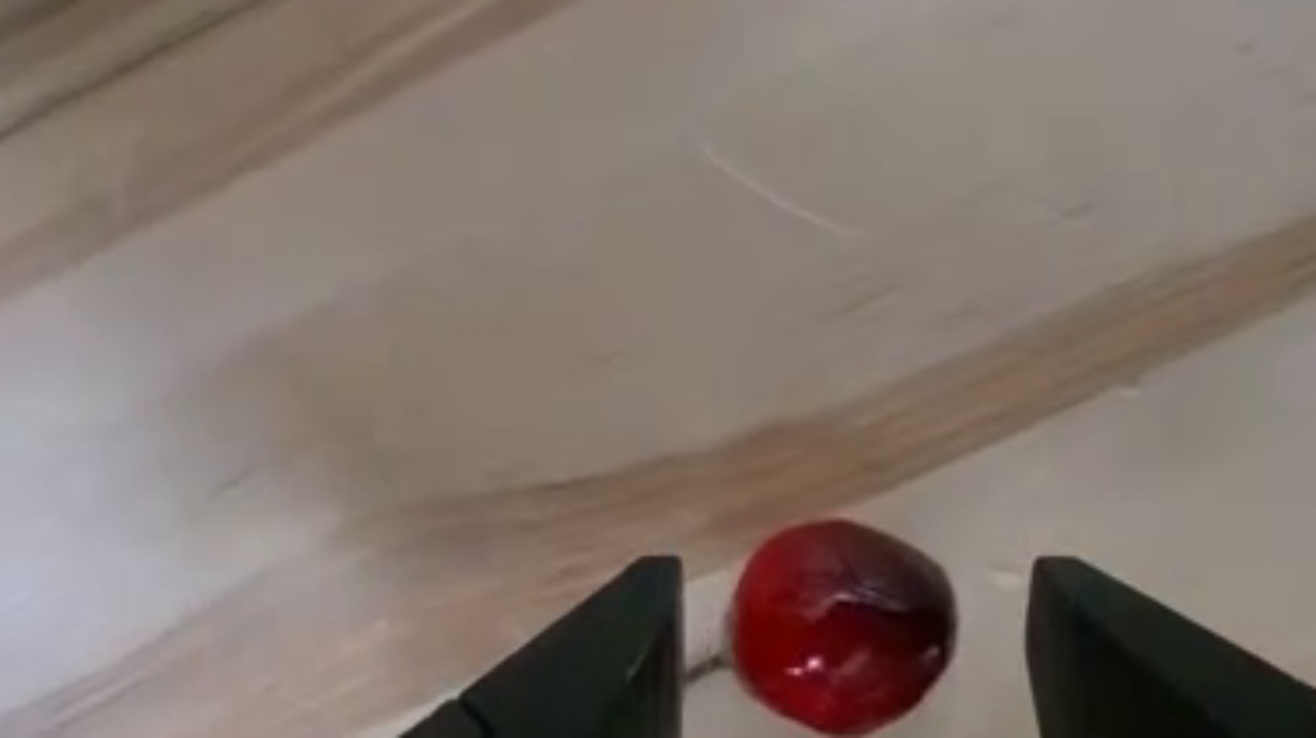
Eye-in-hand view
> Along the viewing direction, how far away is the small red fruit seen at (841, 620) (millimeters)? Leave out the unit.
110
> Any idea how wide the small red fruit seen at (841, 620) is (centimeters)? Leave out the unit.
2.3
